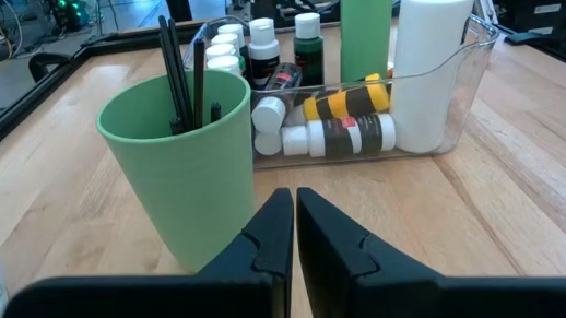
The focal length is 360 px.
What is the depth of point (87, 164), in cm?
38.3
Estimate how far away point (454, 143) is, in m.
0.328
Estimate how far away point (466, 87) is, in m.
0.300
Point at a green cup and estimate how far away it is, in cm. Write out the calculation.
Pixel: (189, 184)
Opposite edges: (136, 194), (251, 128)
Size in the image = sqrt((251 - 136)^2 + (194 - 128)^2) = 133 px
Real size ≈ 7.4 cm
Depth = focal length * real size / size in the image = 360 * 7.4 / 133 = 20.0 cm
